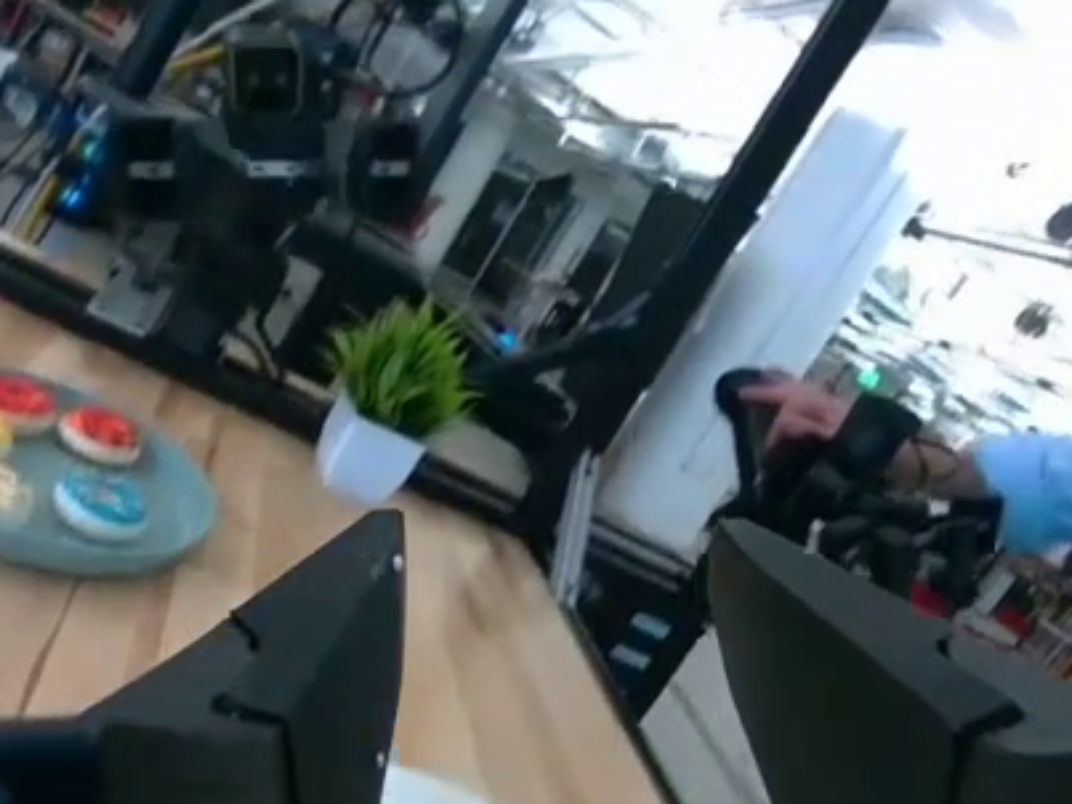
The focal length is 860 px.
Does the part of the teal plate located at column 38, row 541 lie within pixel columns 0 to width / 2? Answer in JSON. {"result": "yes"}
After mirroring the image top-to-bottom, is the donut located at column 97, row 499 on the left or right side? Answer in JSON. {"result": "left"}
